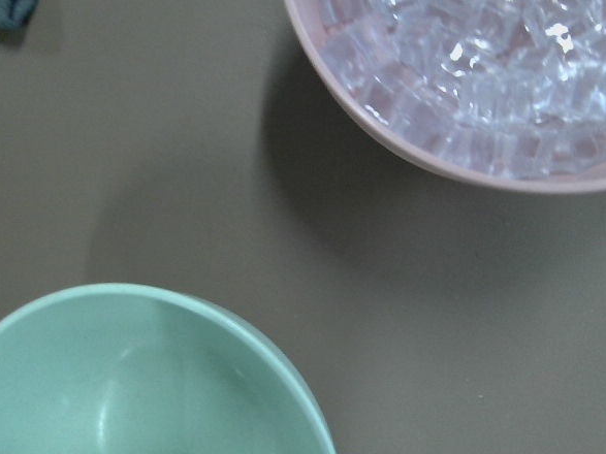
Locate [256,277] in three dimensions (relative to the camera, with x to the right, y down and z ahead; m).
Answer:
(-0.025, 0.027, 0.255)

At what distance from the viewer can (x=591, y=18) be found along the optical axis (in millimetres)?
193

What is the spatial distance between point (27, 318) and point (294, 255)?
5.10 inches

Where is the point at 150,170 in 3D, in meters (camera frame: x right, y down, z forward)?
(-0.084, -0.031, 0.262)

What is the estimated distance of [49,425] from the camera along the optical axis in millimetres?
188

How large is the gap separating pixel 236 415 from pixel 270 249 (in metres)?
0.087

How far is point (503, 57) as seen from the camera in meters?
0.198

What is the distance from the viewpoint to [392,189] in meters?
0.255

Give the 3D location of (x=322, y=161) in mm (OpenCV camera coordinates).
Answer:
(11, -35, 257)

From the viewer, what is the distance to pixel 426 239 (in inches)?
9.95

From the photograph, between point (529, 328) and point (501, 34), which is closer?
point (501, 34)

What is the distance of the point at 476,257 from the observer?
0.251 metres

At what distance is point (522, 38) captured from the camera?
0.655ft

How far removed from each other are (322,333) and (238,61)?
15.5 cm

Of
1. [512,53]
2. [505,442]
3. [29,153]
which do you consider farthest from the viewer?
[29,153]

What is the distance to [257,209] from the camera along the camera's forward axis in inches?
10.14

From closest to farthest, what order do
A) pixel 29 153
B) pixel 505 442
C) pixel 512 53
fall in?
1. pixel 512 53
2. pixel 505 442
3. pixel 29 153

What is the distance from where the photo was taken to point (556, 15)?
199mm

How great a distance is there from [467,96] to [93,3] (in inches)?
8.37

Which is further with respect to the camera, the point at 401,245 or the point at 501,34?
the point at 401,245

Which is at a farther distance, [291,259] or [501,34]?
[291,259]

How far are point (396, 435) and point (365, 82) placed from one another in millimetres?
178

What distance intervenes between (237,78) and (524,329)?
0.663ft
